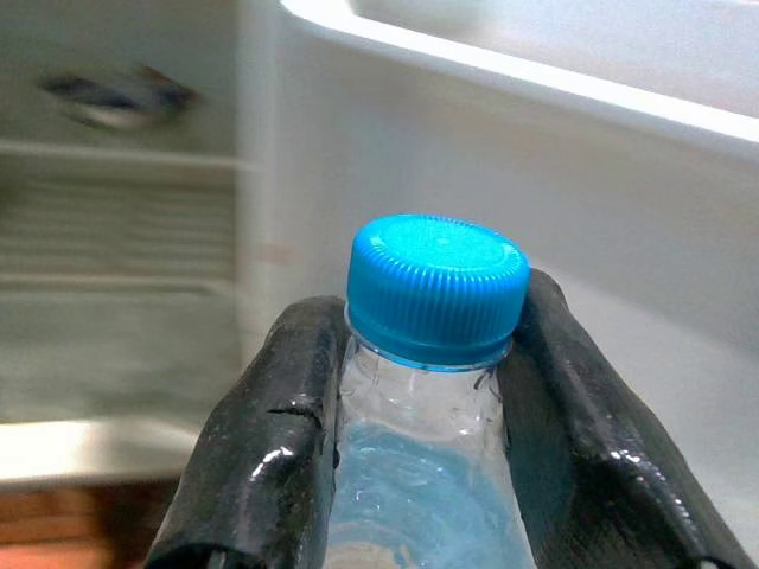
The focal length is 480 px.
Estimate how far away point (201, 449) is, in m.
0.060
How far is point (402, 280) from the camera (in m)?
0.068
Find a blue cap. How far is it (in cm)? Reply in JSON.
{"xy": [438, 286], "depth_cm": 6.7}
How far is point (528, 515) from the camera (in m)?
0.074
